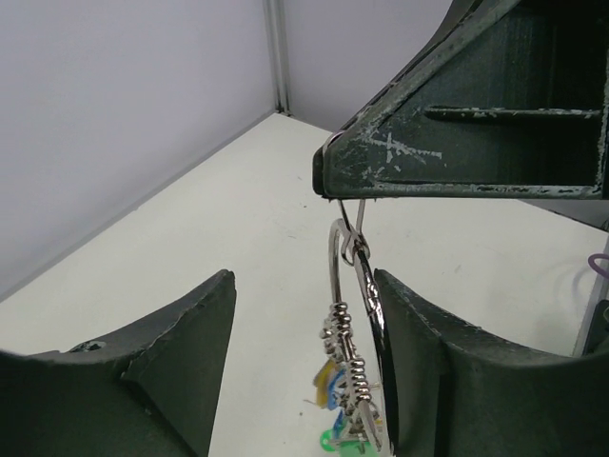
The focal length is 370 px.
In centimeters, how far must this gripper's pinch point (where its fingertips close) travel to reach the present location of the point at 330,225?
48.6

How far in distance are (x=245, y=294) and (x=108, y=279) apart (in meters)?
0.223

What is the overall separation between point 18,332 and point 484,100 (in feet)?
2.135

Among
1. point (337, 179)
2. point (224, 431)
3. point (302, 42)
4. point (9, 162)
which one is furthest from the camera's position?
point (302, 42)

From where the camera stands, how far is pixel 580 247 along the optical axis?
22.52 inches

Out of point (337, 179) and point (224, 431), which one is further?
point (224, 431)

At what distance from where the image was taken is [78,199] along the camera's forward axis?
628mm

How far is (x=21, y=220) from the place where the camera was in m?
0.569

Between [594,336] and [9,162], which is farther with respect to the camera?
[9,162]

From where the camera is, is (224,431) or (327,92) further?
(327,92)

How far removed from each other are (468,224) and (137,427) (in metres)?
0.631

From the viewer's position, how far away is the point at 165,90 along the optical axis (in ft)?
2.224

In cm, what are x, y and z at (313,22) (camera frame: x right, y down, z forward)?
(1.8, -43.0, 75.9)

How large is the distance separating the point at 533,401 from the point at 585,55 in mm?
107

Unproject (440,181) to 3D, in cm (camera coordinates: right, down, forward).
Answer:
(3.9, -1.5, 10.7)

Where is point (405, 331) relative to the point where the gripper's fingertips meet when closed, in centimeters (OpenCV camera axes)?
(2.6, 0.8, -5.2)

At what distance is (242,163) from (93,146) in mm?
269

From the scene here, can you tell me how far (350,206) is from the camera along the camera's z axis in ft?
2.178

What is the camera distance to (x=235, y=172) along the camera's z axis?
29.46 inches

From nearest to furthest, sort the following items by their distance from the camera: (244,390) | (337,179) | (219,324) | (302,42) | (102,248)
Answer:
(337,179)
(219,324)
(244,390)
(102,248)
(302,42)

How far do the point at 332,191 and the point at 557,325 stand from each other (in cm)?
52.2

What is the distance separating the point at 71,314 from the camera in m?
0.543

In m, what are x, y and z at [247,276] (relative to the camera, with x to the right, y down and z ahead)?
(-0.087, 0.068, 0.571)

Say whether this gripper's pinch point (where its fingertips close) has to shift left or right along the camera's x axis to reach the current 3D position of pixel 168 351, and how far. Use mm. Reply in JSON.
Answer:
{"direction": "left", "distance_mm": 29}

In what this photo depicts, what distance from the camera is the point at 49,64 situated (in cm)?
51.8

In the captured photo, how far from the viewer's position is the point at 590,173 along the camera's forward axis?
108mm

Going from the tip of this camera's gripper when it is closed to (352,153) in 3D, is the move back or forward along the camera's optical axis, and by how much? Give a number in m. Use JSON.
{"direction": "back", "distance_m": 0.049}
